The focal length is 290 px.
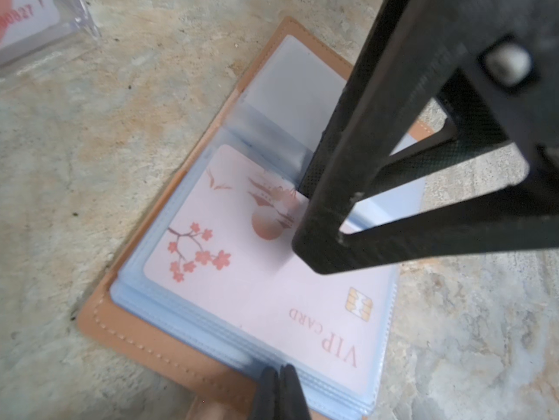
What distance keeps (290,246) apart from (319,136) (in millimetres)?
54

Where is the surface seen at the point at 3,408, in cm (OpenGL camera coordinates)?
(-6.7, -4.5, -7.0)

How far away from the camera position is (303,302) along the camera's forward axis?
10.5cm

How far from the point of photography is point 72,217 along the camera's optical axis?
8.7 cm

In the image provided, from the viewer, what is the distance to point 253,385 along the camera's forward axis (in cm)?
9.3

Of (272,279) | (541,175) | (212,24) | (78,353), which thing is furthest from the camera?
(212,24)

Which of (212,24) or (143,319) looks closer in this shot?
(143,319)

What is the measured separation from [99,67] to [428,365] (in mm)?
170

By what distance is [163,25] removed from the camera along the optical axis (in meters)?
0.120

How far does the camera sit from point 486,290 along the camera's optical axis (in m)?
0.152

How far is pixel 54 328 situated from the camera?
0.078 meters

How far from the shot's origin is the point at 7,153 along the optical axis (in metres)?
0.086

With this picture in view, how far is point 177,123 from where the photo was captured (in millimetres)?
109

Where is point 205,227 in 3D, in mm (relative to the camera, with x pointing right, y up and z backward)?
(-26, -6, -101)

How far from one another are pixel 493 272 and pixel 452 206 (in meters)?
0.120

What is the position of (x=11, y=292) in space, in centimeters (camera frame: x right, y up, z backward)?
(-7.1, -2.0, -7.7)

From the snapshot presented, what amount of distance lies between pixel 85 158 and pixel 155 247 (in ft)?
0.115

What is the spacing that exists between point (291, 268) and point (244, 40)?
0.100 metres

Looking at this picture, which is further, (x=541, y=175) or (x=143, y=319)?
(x=143, y=319)

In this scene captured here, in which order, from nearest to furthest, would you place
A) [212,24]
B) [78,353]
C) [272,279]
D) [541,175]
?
[541,175]
[78,353]
[272,279]
[212,24]

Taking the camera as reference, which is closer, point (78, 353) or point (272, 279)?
point (78, 353)

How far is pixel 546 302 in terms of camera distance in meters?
0.169

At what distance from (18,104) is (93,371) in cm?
8.0
